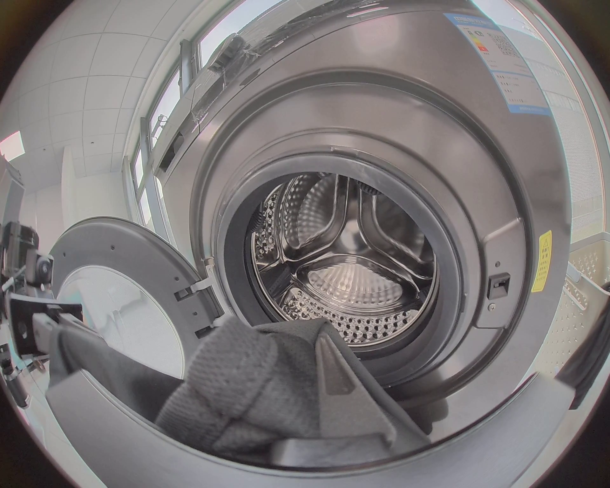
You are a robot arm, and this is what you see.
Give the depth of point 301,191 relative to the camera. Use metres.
About 0.483 metres from the camera.

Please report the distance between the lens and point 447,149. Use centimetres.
Maybe 8.7 centimetres.

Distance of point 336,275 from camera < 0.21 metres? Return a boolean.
false

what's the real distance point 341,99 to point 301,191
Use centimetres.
I'd say 38.2 centimetres.

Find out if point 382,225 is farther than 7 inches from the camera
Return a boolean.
true

